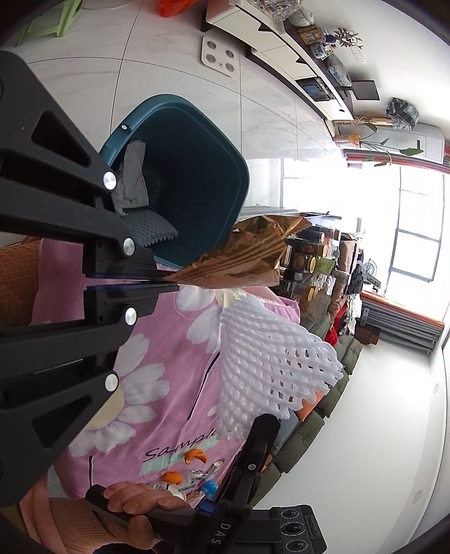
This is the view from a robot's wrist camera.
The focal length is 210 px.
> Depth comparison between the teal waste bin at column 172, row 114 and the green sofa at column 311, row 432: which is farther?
green sofa
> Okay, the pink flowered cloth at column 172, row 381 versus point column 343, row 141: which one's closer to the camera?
pink flowered cloth at column 172, row 381
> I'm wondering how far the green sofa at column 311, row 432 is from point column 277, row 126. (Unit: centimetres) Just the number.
266
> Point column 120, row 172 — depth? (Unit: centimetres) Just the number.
28
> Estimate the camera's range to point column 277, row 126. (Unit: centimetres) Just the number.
132
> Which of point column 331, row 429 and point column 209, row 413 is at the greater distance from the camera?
point column 331, row 429
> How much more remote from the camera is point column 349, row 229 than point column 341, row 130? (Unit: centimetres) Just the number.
130
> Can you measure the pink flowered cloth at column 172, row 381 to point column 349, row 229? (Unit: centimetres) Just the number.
406
